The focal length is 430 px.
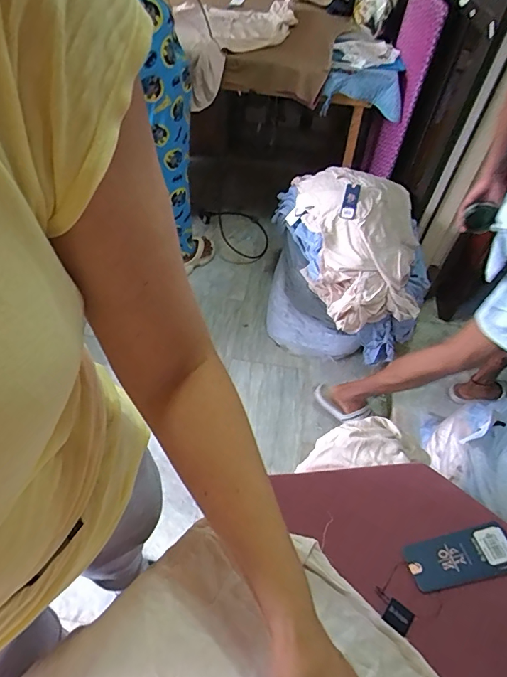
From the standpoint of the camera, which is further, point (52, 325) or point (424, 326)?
point (424, 326)

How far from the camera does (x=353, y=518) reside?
49.3cm

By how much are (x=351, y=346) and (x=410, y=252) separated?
0.41 meters

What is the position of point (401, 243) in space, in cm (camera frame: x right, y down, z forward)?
(46.8, -30.0, 134.5)

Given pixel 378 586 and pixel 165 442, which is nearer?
pixel 165 442

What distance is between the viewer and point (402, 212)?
136.3cm

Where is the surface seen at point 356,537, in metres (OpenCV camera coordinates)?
(0.116, 0.223, 0.478)

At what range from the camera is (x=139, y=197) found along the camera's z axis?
0.24 m

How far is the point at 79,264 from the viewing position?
9.60 inches

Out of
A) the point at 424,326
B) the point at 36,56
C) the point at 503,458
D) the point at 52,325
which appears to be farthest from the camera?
the point at 424,326

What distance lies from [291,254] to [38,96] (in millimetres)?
1361

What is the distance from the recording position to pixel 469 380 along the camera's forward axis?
1474 millimetres

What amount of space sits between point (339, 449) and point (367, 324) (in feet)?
2.04

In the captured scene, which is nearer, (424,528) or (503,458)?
(424,528)

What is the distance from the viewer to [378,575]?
450 millimetres

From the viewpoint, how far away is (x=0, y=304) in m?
0.20

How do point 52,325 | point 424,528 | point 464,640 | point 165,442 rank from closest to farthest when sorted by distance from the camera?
point 52,325 → point 165,442 → point 464,640 → point 424,528

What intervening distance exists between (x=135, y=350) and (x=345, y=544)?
0.33m

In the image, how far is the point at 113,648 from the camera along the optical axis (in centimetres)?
41.1

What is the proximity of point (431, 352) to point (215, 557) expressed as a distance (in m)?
0.89

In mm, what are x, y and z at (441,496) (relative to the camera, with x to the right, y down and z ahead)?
(224, 187, 507)

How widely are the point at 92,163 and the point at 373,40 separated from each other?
1715mm

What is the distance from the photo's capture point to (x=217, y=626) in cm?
42.1
